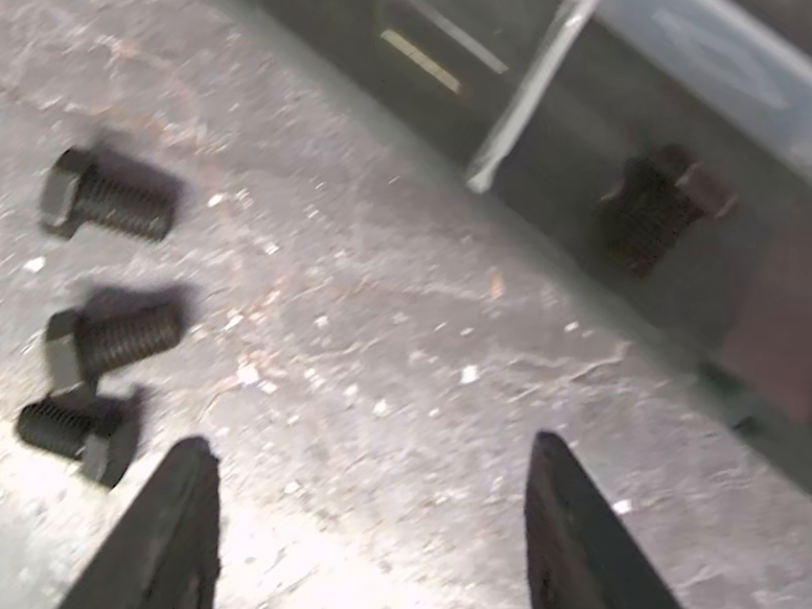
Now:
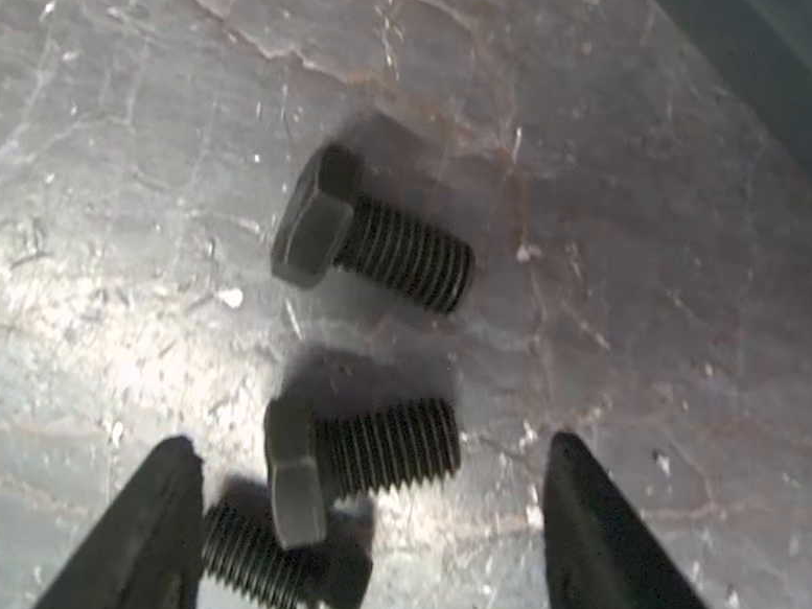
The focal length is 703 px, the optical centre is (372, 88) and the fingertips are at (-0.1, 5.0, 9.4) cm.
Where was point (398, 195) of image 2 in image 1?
[128, 177]
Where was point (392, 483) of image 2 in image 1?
[138, 359]
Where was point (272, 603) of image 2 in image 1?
[61, 453]
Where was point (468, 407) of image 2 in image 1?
[192, 308]
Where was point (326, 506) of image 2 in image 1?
[81, 366]
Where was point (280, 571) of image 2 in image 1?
[67, 431]
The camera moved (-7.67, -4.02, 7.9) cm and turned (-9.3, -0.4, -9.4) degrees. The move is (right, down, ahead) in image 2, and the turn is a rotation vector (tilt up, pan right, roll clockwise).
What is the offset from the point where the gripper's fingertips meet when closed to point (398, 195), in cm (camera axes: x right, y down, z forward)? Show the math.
In image 1: (128, 177)
Lens distortion: small
With the camera's turn undone = (128, 177) rotated by (9.3, 0.4, 9.4) degrees = (132, 22)
Disparity in x = 132 − 398 = -266 px
Pixels from centre = 132 − 372 = -240 px
Depth = (focal length × move right − pixels from centre × move ahead) ÷ disparity = (703 × (-7.67) − (-240) × 7.9) ÷ (-266) = (-5392.01 − (-1896)) ÷ (-266) = -3496.01 ÷ (-266) = 13.1 cm
Right of the camera = (x − centre x) × depth ÷ focal length = (398 − 372) × 13.1 ÷ 703 = 0.5 cm
Down from the camera = (y − centre y) × depth ÷ focal length = (195 − 88) × 13.1 ÷ 703 = 2.0 cm
Offset = (right, down, depth) − fingertips = (0.5, 2.0, 13.1) − (-0.1, 5.0, 9.4) = (0.6, -3.0, 3.7) cm
Is that point where the fingertips would close? no
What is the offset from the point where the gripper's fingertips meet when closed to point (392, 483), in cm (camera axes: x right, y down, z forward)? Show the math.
In image 1: (138, 359)
Lens distortion: small
With the camera's turn undone = (138, 359) rotated by (9.3, 0.4, 9.4) degrees = (123, 196)
Disparity in y = 196 − 483 = -287 px
Pixels from centre = 196 − 88 = 108 px
Depth = (focal length × move down − pixels from centre × move ahead) ÷ disparity = (703 × (-4.02) − 108 × 7.9) ÷ (-287) = (-2826.06 − 853.2) ÷ (-287) = -3679.26 ÷ (-287) = 12.8 cm
Right of the camera ≈ 0.4 cm
Down from the camera ≈ 6.8 cm
Offset = (right, down, depth) − fingertips = (0.4, 6.8, 12.8) − (-0.1, 5.0, 9.4) = (0.5, 1.8, 3.4) cm
Is that point where the fingertips would close? no
